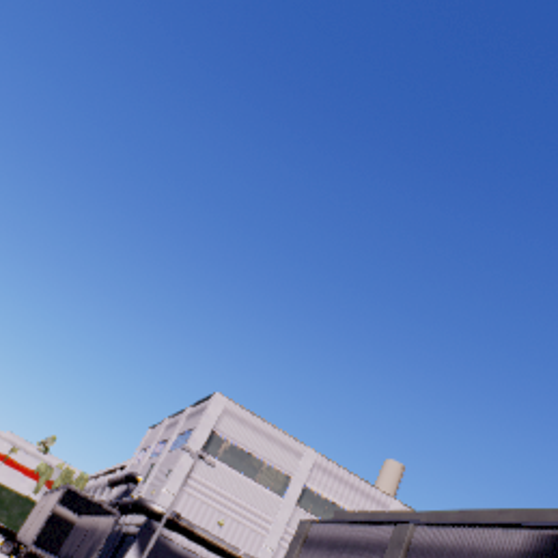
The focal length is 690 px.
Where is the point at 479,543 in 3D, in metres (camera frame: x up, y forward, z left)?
(-6.98, 18.31, -5.38)

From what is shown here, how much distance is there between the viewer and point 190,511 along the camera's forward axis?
48.1m

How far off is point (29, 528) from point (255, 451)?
17901 mm

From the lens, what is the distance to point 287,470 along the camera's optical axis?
51322mm

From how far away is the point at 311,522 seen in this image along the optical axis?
28588mm

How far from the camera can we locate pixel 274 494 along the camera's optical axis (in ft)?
166

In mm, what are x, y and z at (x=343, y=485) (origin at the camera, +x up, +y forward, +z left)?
(-15465, 52519, -5105)

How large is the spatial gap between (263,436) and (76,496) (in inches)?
778

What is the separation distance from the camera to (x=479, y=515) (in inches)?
1239

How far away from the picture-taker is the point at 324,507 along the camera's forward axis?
169ft

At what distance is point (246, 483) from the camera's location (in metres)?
50.0

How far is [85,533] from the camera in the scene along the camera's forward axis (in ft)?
126

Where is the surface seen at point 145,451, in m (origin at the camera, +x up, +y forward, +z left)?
(-16.39, 67.99, 12.47)

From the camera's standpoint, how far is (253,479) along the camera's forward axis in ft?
165
